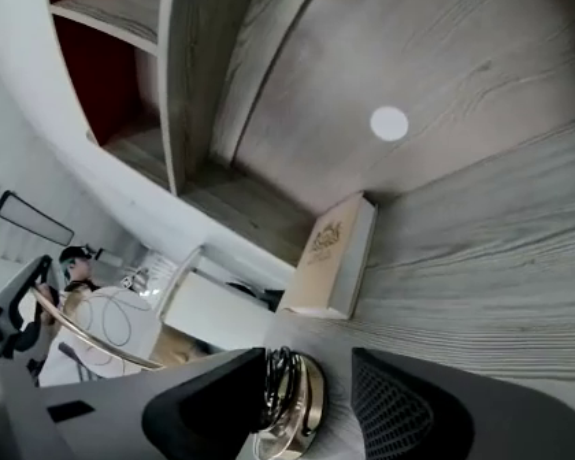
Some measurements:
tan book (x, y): 336,253
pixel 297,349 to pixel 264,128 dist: 398 mm
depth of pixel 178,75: 178 mm
